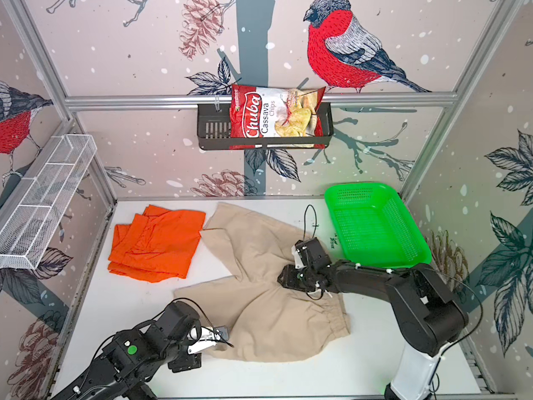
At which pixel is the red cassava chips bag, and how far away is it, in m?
(261, 117), 0.896 m
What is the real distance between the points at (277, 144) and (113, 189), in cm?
71.4
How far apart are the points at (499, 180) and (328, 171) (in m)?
0.53
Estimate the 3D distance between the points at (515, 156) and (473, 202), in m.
0.17
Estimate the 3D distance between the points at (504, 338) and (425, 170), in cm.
60.0
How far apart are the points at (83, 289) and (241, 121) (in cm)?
75.5
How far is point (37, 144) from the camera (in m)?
0.86
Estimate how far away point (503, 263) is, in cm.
79.6
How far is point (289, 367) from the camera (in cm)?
83.3
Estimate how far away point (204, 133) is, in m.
0.95
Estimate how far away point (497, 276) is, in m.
0.82
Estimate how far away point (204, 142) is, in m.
0.94
